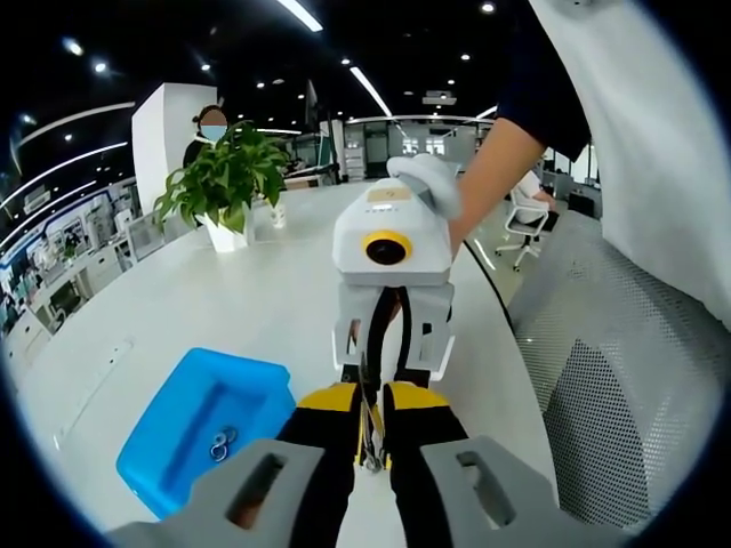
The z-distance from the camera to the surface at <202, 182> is 16.9 in.
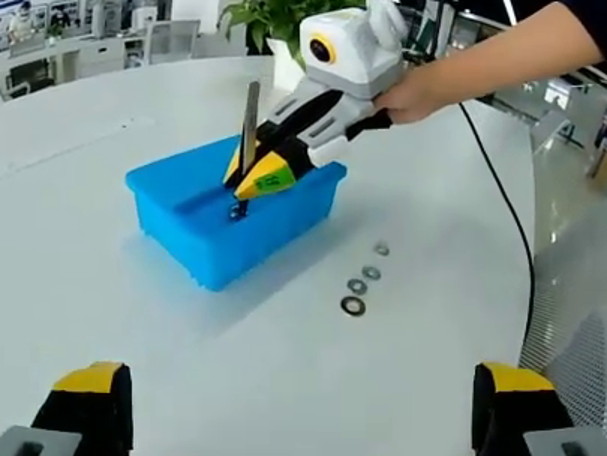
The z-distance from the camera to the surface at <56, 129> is 16.3 in.
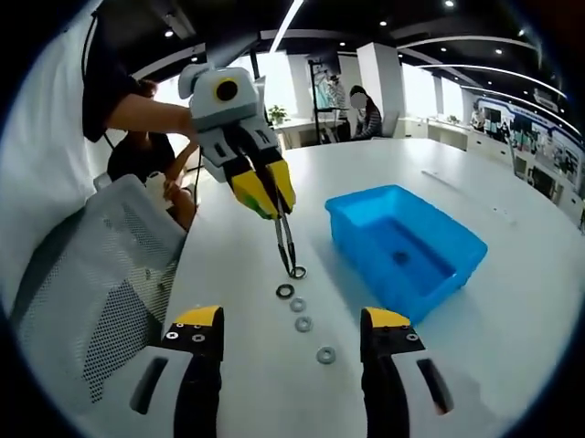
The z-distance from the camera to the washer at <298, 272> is 8.3 in.
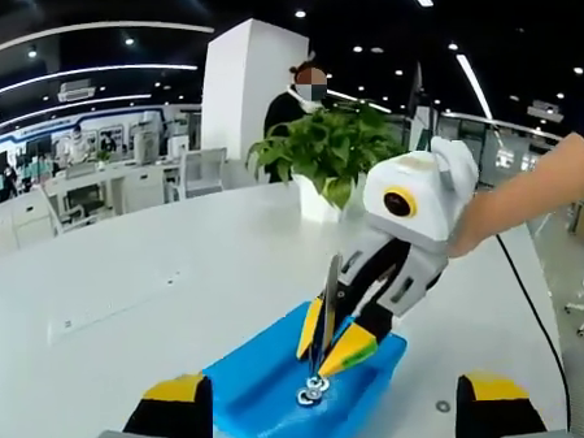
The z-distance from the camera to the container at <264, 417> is 7.7 in.
